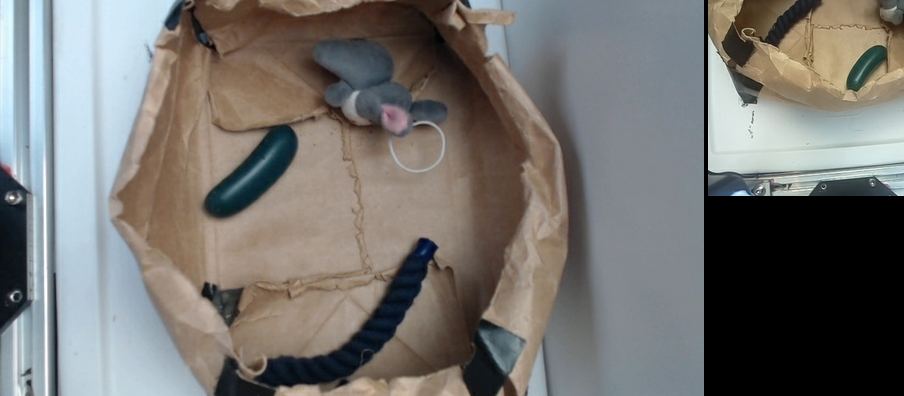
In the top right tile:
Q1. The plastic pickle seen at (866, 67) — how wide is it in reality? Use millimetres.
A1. 24 millimetres

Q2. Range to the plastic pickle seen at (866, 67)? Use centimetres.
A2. 26.6 centimetres

